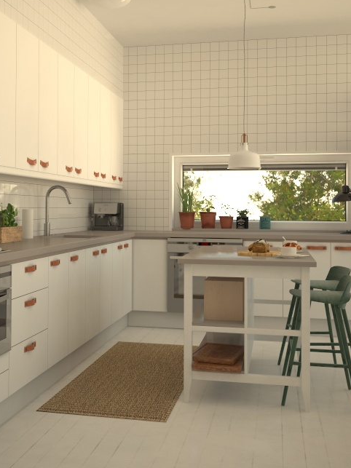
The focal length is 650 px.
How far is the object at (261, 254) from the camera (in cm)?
423.7
